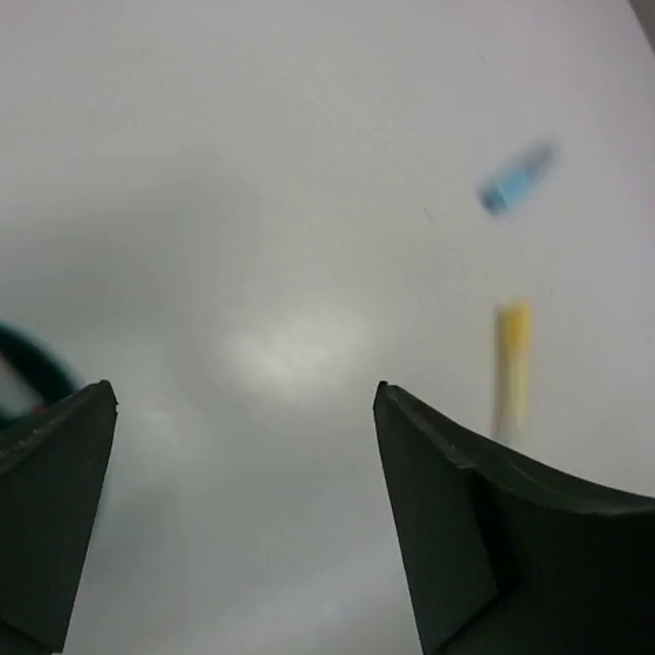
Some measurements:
Query: How far is the yellow marker located at [515, 318] laterally from where the fingertips are?
Result: Right by 22.4 centimetres
Query: How far should I advance the hand so its fingertips are level with the yellow marker located at [515, 318]?
Result: 22.2 centimetres
